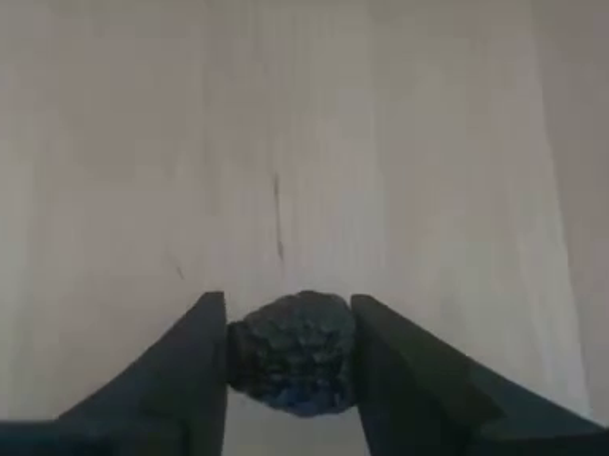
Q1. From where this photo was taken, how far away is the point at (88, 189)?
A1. Approximately 13.2 centimeters

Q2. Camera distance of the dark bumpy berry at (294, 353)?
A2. Approximately 9.1 centimeters

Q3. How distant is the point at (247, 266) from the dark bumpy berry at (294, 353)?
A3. Approximately 4.4 centimeters

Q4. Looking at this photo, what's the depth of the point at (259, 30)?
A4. Approximately 15.5 centimeters

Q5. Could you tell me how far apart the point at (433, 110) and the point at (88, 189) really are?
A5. Approximately 9.8 centimeters

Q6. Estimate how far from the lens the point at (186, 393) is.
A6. Approximately 6.4 centimeters

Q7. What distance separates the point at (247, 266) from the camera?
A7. Approximately 13.1 centimeters

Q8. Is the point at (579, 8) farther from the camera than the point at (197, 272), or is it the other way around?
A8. The point at (579, 8)

